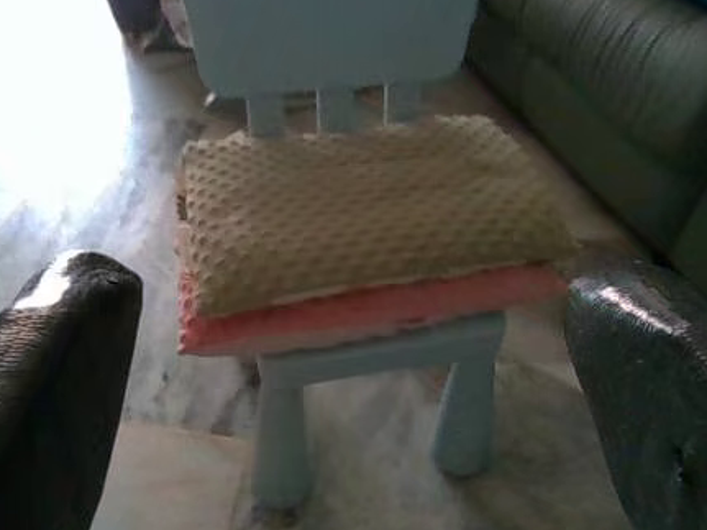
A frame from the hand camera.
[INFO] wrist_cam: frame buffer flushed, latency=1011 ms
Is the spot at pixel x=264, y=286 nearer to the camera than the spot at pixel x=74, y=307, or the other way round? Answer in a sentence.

Of the spot at pixel x=74, y=307 and the spot at pixel x=264, y=286, the one in front from the camera's view is the spot at pixel x=74, y=307.

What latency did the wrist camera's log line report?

The log line reported a latency of 1011 ms.

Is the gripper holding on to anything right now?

No, it looks open and empty.

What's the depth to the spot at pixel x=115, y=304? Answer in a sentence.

From the viewpoint of this photo, the spot at pixel x=115, y=304 is 89 millimetres away.

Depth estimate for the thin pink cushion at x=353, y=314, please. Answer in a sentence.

The thin pink cushion at x=353, y=314 sits 709 millimetres from the camera.

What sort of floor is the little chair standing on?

It stands on a pale, marble-like floor with grey and beige patches.

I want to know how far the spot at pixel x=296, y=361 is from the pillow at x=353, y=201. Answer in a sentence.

The spot at pixel x=296, y=361 and the pillow at x=353, y=201 are 191 millimetres apart.

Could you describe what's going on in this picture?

A small pale blue-grey chair stands on a light floor with a bumpy beige cushion-like item stacked on a pink one on its seat. Two dark gripper fingers reach in from the left and right edges. A dark sofa runs along the right side, and bright light comes in at the upper left.

